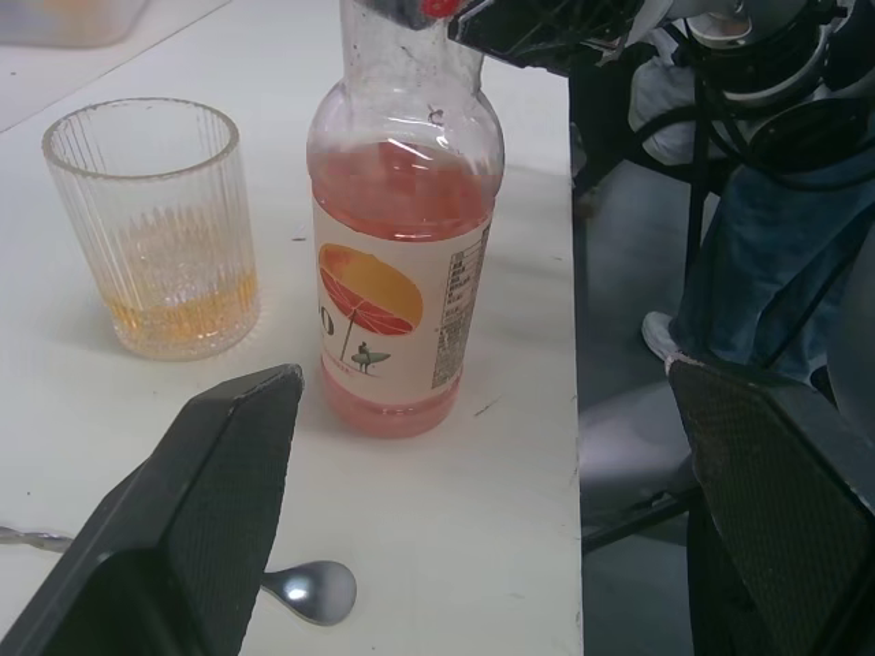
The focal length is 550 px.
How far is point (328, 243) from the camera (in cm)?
16.6
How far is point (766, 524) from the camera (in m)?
0.073
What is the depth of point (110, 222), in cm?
18.8
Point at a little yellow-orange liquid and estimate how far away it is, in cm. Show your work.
Pixel: (164, 294)
Endpoints: (103, 291), (257, 291)
Span in the image = 257 - 103 = 154 px
Actual span ≈ 6.3 cm
Distance = focal length * actual span / span in the image = 550 * 6.3 / 154 = 22.5 cm
